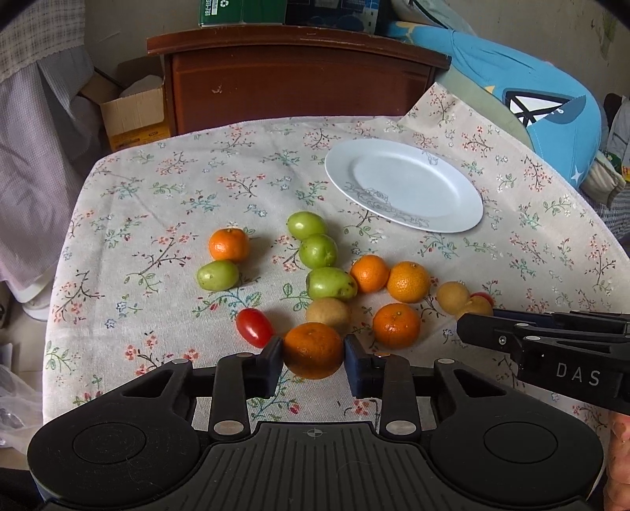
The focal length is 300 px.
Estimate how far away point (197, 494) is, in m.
0.04
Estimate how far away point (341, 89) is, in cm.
41.1
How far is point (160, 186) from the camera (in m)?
0.30
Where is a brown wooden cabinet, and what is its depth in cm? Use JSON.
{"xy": [299, 75], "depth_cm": 37.0}
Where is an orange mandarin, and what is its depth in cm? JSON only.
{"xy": [313, 350], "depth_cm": 13.4}
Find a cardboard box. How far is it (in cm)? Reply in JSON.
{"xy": [134, 114], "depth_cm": 40.4}
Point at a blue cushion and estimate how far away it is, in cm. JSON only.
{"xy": [532, 94], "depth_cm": 27.9}
